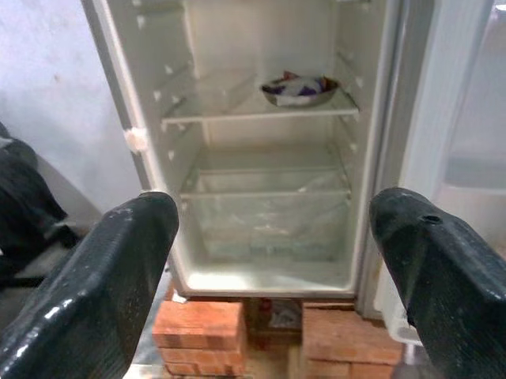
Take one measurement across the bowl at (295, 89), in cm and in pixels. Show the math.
Physical size ≈ 15.3 cm
Edge pixels: (260, 89), (337, 89)
Size in pixels = 337 - 260 = 77 px
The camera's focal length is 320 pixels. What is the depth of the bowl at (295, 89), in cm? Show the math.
Distance = focal length · physical size / size in pixels = 320 · 15.3 / 77 = 63.6 cm
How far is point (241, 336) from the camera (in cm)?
82.4
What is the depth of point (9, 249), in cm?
86.4
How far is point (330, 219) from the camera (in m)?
0.76
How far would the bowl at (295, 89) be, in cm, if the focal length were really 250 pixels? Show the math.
Distance = focal length · physical size / size in pixels = 250 · 15.3 / 77 = 49.7 cm
